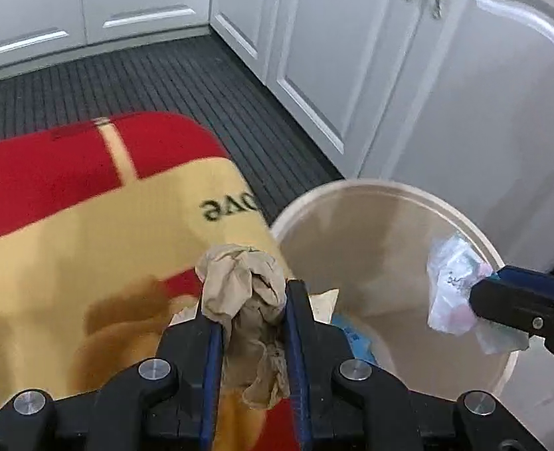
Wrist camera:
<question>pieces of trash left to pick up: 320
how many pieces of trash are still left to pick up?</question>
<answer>there are 320 pieces left to pick up.</answer>
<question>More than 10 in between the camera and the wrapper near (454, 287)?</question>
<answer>no</answer>
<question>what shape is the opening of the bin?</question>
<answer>it's round.</answer>
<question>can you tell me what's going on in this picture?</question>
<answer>a black gripper is holding a crumpled bit of paper over a red and yellow cloth, next to a pale round bin with some trash in it, with white cabinets behind.</answer>
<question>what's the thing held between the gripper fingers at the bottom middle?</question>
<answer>a crumpled brown paper wad</answer>
